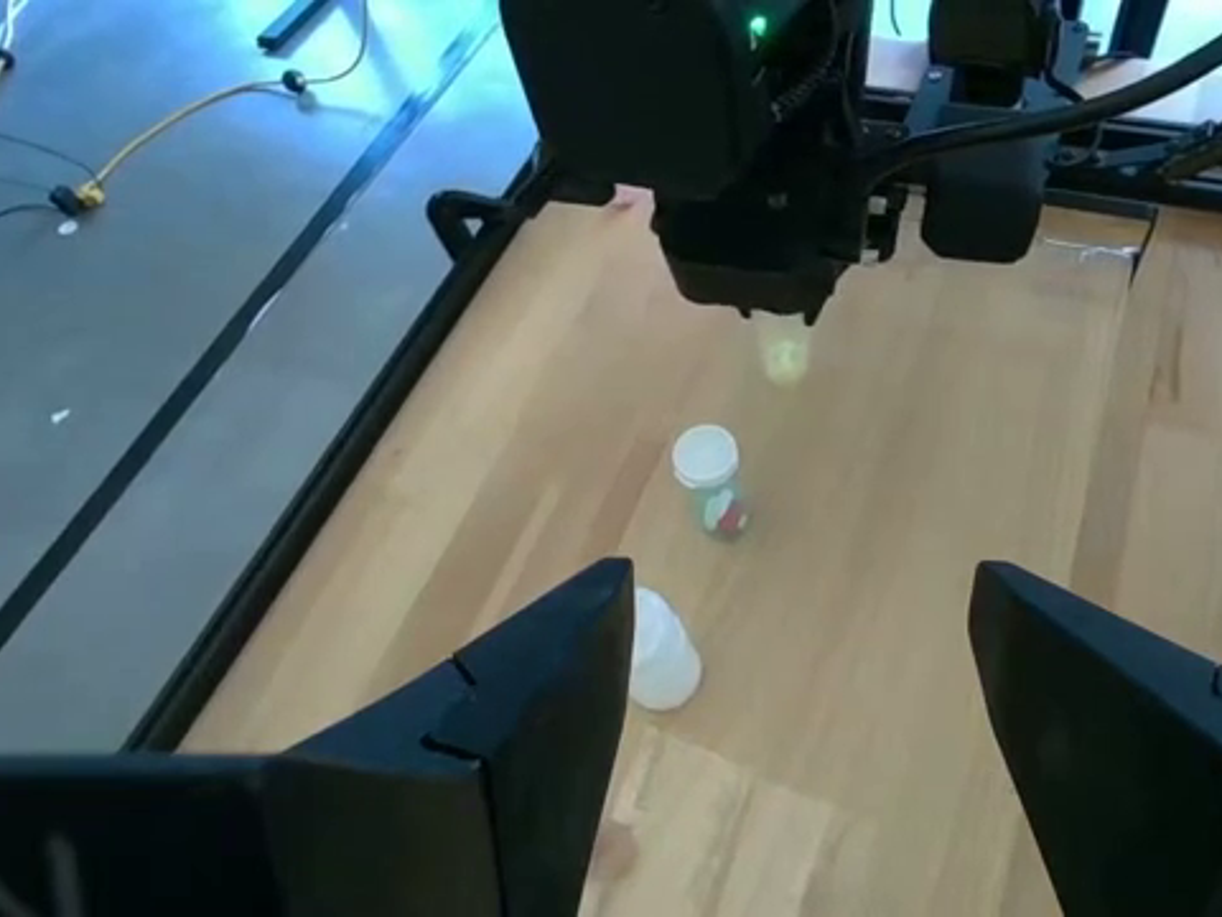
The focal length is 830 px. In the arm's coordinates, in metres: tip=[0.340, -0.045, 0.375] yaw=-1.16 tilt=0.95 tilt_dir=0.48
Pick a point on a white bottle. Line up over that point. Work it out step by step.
White bottle: pixel (665, 666)
Spot straight below the gripper: (815, 878)
Offset right in the image ~ -0.053 m
Offset up in the image ~ 0.067 m
Image right, in the arm's axes = (cos(yaw), sin(yaw)) = (cos(-1.16), sin(-1.16)) = (0.399, -0.917)
Image up, in the arm's axes = (-sin(yaw), cos(yaw)) = (0.917, 0.399)
Move = offset right * image right + offset up * image up = -0.053 * (0.399, -0.917) + 0.067 * (0.917, 0.399) = (0.040, 0.075) m
Target = tip + move = (0.340, -0.045) + (0.040, 0.075) = (0.380, 0.030) m
Distance to move = sqrt(0.040**2 + 0.075**2) = 0.085 m
Lined up already (within 0.02 m)? 0.085 >= 0.02, so no
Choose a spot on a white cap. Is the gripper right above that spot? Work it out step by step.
White cap: pixel (706, 447)
Spot straight below the gripper: (815, 878)
Offset right in the image ~ -0.035 m
Offset up in the image ~ 0.150 m
Image right, in the arm's axes = (cos(yaw), sin(yaw)) = (cos(-1.16), sin(-1.16)) = (0.399, -0.917)
Image up, in the arm's axes = (-sin(yaw), cos(yaw)) = (0.917, 0.399)
Move = offset right * image right + offset up * image up = -0.035 * (0.399, -0.917) + 0.150 * (0.917, 0.399) = (0.124, 0.092) m
Target = tip + move = (0.340, -0.045) + (0.124, 0.092) = (0.464, 0.047) m
Distance to move = sqrt(0.124**2 + 0.092**2) = 0.154 m
Lined up (within 0.02 m)? 0.154 >= 0.02, so no
